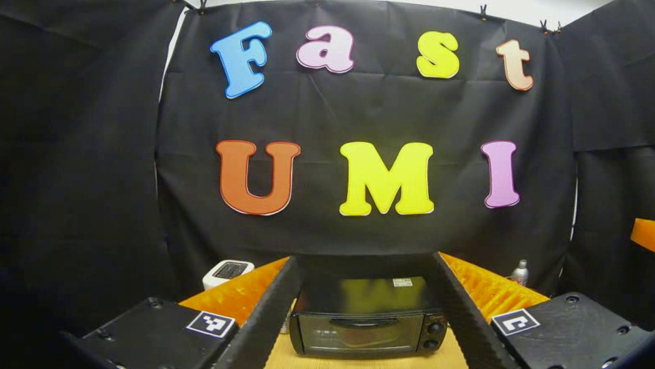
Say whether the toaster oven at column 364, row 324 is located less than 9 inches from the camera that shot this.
No
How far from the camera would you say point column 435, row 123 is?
The depth is 38.0 inches.
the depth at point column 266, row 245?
Depth: 39.7 inches.
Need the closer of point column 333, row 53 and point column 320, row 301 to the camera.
It looks like point column 320, row 301 is nearer.
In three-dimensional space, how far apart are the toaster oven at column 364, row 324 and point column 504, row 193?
Straight line: 32.8 inches.
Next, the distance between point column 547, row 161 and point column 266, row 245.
Around 50.3 inches, point to point.
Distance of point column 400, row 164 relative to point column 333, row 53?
Best guess: 23.0 inches.
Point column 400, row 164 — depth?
Approximately 38.7 inches.
